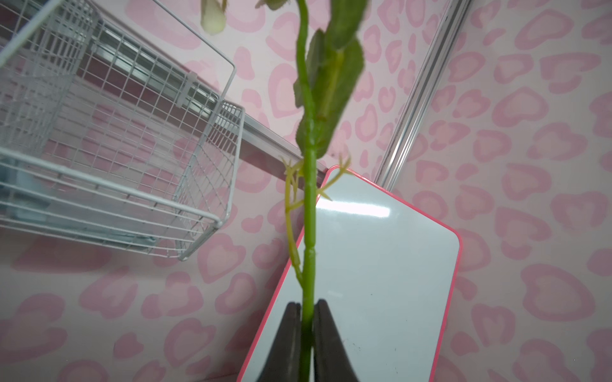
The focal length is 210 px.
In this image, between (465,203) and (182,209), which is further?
(465,203)

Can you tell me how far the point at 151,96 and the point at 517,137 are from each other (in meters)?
0.568

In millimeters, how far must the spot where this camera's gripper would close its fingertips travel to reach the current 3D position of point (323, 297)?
251

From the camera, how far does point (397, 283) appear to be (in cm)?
35.1

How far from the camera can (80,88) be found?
0.694 ft

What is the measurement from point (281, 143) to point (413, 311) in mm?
326

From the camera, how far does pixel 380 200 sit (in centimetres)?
37.1

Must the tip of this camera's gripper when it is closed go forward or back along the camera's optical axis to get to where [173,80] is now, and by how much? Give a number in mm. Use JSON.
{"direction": "forward", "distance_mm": 124}

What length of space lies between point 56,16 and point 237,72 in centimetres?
16.4

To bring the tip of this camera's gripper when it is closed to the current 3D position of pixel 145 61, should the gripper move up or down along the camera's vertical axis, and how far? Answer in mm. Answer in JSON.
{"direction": "up", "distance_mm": 167}

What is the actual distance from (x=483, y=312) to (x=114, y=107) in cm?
57.5

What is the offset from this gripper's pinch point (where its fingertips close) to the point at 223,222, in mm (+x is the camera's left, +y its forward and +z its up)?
(53, 47, 31)

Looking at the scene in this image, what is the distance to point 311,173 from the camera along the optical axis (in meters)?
0.082

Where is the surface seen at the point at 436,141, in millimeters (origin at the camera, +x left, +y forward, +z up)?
(-297, 478, 103)

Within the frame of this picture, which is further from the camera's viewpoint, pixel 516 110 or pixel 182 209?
pixel 516 110

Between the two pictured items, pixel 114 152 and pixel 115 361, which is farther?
pixel 115 361

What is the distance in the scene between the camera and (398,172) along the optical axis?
505 mm

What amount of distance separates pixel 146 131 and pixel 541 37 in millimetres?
680

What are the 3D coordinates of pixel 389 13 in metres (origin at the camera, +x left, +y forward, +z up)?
(-0.170, 0.424, 0.329)

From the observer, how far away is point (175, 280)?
1.000ft

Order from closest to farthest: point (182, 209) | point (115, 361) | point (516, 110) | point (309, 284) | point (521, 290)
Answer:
1. point (309, 284)
2. point (182, 209)
3. point (115, 361)
4. point (521, 290)
5. point (516, 110)

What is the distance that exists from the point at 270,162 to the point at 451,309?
0.394 m

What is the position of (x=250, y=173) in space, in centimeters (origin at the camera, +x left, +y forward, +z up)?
(8.3, 33.3, 2.6)

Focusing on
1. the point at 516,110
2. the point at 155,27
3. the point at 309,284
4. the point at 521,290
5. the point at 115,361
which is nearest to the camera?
the point at 309,284

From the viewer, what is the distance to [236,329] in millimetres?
385

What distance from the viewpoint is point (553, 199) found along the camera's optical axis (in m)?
0.330

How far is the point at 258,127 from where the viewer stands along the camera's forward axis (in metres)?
0.282
